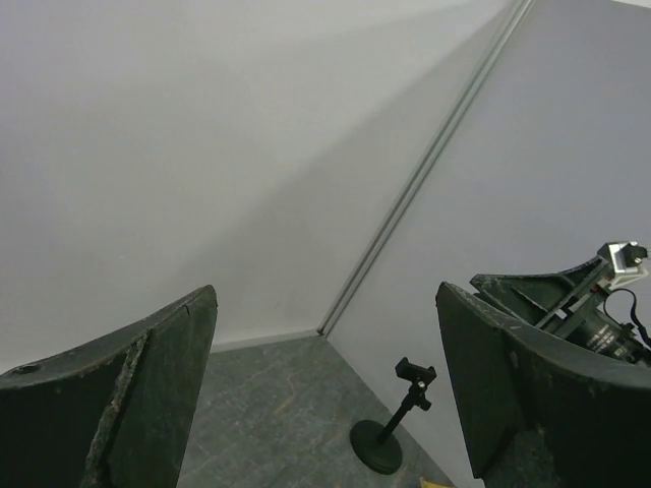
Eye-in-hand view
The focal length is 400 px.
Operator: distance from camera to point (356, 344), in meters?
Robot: 1.037
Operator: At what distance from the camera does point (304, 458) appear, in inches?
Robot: 26.8
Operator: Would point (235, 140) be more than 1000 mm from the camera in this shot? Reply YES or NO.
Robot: NO
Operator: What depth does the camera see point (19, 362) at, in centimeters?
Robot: 55.7
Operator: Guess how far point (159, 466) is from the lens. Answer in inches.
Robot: 3.9
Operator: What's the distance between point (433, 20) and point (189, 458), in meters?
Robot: 0.839
